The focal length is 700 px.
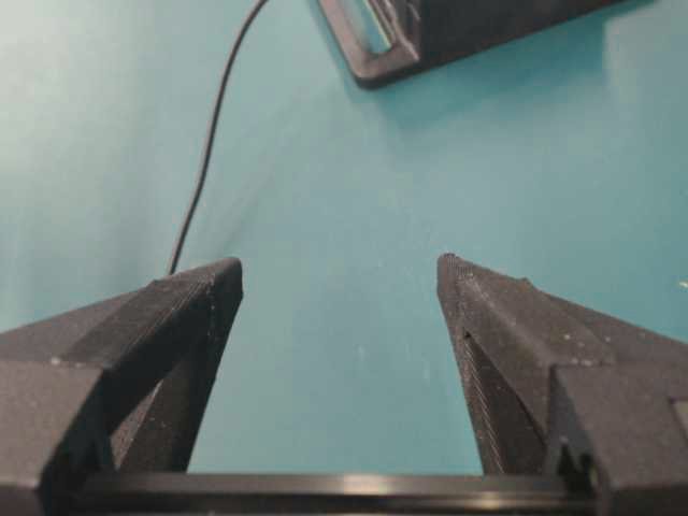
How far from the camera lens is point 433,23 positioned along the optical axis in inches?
12.50

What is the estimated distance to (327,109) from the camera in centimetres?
33.9

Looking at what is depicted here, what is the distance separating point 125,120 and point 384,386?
19.4cm

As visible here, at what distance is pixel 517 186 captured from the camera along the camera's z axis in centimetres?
30.0

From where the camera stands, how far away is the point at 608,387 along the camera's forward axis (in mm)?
81

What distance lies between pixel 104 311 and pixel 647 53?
0.995 ft

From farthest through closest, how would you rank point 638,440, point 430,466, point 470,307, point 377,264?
1. point 377,264
2. point 430,466
3. point 470,307
4. point 638,440

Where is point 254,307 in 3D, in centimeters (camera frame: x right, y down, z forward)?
(-3.5, 1.7, 28.9)

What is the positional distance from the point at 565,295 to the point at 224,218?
0.150 m

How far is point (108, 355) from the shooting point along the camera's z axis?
8.6 cm

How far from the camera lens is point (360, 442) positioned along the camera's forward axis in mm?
258

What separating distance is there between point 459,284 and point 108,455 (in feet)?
0.239

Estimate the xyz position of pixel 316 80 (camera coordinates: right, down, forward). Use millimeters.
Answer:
(-11, -94, 350)

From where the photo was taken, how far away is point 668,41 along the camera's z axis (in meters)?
0.326

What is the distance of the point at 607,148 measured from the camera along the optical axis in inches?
11.90

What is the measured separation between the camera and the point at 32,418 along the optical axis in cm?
7.3

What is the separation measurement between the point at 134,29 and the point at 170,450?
1.068 feet

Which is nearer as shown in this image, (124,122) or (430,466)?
(430,466)

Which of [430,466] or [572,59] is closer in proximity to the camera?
[430,466]

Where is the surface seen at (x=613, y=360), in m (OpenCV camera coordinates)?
(0.034, 0.012, 0.086)

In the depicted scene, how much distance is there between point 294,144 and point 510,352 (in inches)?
9.65

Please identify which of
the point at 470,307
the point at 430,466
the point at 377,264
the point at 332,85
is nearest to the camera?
the point at 470,307

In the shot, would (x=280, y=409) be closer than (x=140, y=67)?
Yes
